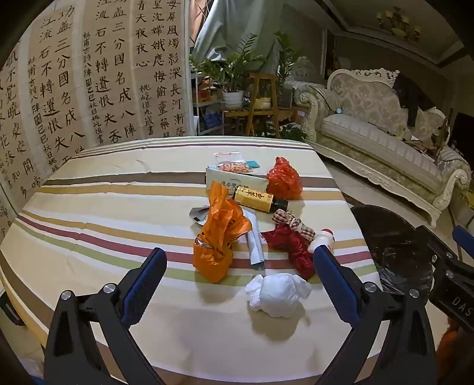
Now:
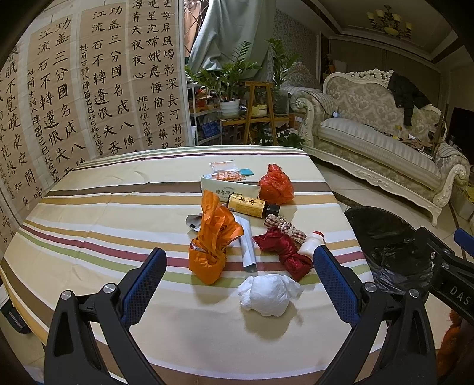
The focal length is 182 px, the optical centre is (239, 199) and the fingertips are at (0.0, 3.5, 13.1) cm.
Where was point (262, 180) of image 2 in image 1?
[271, 173]
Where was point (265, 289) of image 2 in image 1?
[276, 289]
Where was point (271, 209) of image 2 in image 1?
[279, 204]
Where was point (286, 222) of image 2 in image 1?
[296, 218]
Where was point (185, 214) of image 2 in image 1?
[188, 206]
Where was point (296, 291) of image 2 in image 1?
[306, 291]
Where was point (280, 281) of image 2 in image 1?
[291, 280]
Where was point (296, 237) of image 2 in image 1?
[305, 234]
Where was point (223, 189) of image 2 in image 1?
[229, 181]
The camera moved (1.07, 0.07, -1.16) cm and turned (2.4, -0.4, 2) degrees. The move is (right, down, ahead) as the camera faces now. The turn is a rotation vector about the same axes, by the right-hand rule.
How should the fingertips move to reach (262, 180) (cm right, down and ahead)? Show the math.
Match in image 1: (271, 173)
Lens distortion: small
Corrected for the turn = (271, 173) rotated by (-2.4, 0.4, -2) degrees = (271, 180)
Shift in x = 271 − 262 = 9 px, too small to triangulate
Depth ≈ 25.3 cm
Right of the camera = (x − centre x) × depth / focal length = (262 − 239) × 25.3 / 182 = 3.2 cm
Down from the camera = (y − centre y) × depth / focal length = (180 − 199) × 25.3 / 182 = -2.6 cm
Offset = (right, down, depth) − fingertips = (3.2, -2.6, 25.3) − (0.0, 3.5, 13.1) = (3.2, -6.1, 12.2) cm
Would closing now pinch that exact spot? no
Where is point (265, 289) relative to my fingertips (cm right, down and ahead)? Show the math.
Match in image 1: (276, 289)
Lens distortion: too large to triangulate
Depth ≈ 13.3 cm
Right of the camera ≈ 2.1 cm
Down from the camera ≈ 7.2 cm
Offset = (right, down, depth) − fingertips = (2.1, 7.2, 13.3) − (0.0, 3.5, 13.1) = (2.1, 3.7, 0.2) cm
Would closing now pinch that exact spot? no
